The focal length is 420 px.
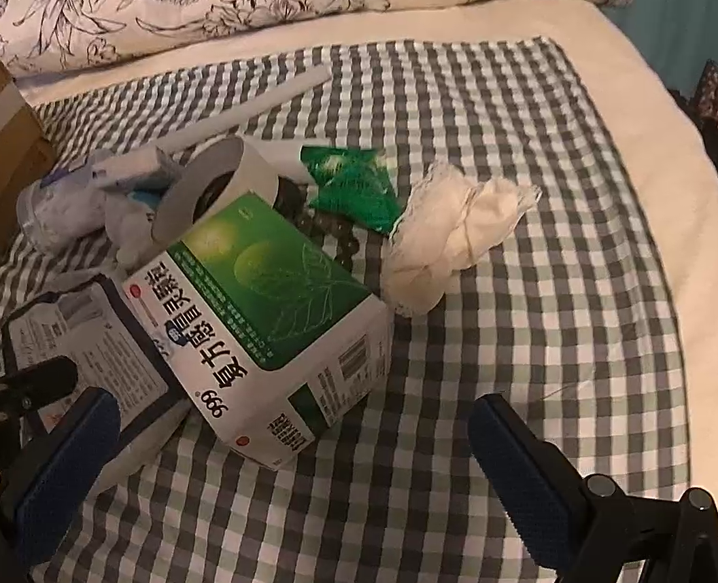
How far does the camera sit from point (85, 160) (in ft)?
0.840

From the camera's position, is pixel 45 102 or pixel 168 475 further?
pixel 45 102

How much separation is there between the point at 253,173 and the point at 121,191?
0.111 meters

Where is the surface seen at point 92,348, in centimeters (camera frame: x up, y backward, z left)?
(-3.1, -18.4, 13.7)

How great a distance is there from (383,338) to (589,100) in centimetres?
28.5

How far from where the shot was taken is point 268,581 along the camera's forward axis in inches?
6.37

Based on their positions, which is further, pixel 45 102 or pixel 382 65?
pixel 45 102

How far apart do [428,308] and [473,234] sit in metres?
0.045

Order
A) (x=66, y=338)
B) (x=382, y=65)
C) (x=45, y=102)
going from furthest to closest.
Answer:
(x=45, y=102) → (x=382, y=65) → (x=66, y=338)

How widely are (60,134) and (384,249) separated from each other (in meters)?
0.426

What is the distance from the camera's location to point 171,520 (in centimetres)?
17.9

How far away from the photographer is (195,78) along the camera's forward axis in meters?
0.395

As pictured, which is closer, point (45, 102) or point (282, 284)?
point (282, 284)

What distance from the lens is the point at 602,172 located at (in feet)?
0.831

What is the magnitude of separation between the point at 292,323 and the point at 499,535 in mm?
138

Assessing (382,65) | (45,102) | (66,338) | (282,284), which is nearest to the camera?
(282,284)

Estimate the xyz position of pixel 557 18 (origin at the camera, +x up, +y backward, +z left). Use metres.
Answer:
(0.332, -0.403, -0.265)

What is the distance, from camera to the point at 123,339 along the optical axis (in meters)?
0.192

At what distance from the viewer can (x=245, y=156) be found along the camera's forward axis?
0.211 m

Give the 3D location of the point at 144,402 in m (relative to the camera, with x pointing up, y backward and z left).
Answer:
(-0.056, -0.181, 0.103)

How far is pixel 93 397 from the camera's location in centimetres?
8.7

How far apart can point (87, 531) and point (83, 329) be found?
0.393 ft

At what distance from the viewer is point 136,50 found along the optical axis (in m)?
0.432
